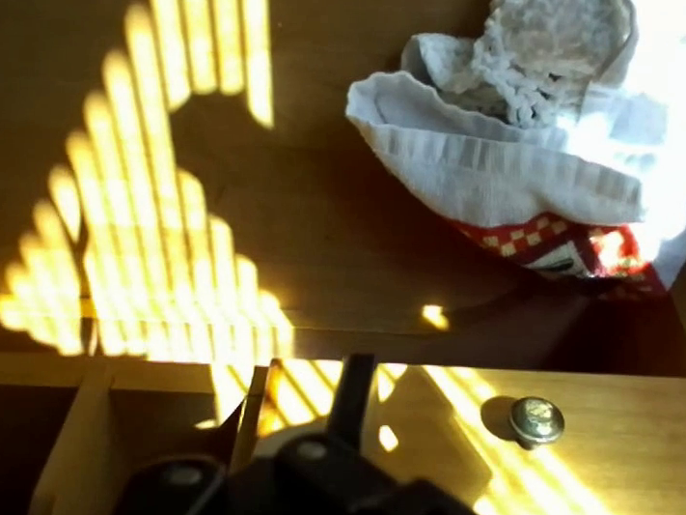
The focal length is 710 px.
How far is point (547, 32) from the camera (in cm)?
30.1
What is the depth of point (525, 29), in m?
0.306
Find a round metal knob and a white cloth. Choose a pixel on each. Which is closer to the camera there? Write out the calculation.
Round metal knob: pixel (536, 419), depth ≈ 27.1 cm
White cloth: pixel (588, 118), depth ≈ 32.6 cm
Depths: 27.1 < 32.6
Closer: round metal knob
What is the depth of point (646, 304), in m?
0.446
